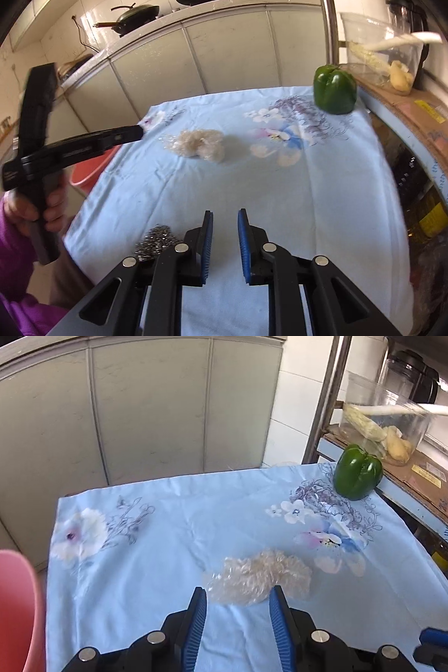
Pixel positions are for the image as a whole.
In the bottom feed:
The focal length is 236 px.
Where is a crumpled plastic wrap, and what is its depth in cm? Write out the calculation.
Location: (260, 576)
Edge pixels: (257, 554), (262, 600)
Apparent span = sqrt((262 - 257)^2 + (600 - 554)^2) = 46 px
Real span ≈ 4.1 cm
Distance = focal length * real span / apparent span = 236 * 4.1 / 46 = 21.0 cm
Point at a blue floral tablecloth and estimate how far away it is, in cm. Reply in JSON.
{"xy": [133, 573], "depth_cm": 22.1}
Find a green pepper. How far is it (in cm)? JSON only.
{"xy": [357, 475], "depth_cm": 32.2}
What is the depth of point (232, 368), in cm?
71.2
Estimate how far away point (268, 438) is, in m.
1.102
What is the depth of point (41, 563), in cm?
62.2
